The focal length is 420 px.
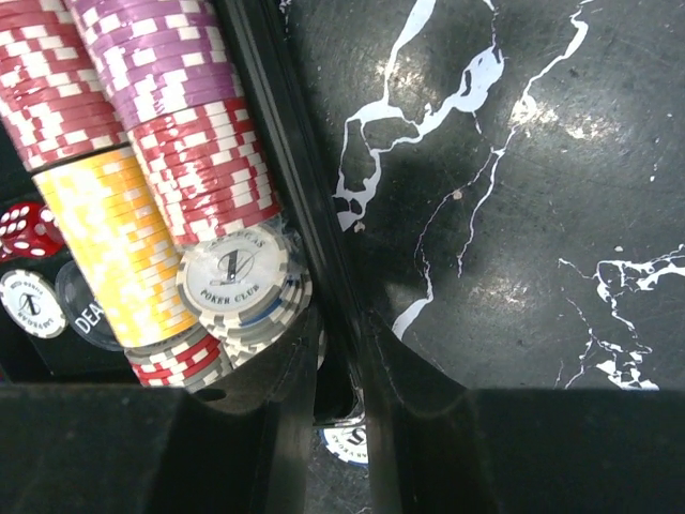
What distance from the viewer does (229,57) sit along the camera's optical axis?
122mm

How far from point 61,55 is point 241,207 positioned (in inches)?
2.79

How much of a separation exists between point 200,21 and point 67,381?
0.211 metres

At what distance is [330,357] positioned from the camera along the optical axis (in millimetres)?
150

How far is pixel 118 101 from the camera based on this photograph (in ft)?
0.394

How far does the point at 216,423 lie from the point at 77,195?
0.123 meters

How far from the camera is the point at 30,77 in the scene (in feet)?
0.403

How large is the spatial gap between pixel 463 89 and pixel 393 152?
31mm

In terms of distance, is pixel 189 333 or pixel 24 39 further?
pixel 189 333

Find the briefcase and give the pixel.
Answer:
[287, 145]

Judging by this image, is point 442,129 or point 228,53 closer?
point 228,53

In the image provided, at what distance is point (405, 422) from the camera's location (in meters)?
0.052

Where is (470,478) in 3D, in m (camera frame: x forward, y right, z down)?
(0.038, 0.012, 0.020)

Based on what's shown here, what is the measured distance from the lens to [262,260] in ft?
0.434

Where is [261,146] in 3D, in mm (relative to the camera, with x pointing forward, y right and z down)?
(132, -26, -36)

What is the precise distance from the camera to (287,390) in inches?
3.02

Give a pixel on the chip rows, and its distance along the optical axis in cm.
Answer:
(182, 129), 11.8 cm

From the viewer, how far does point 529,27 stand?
126mm
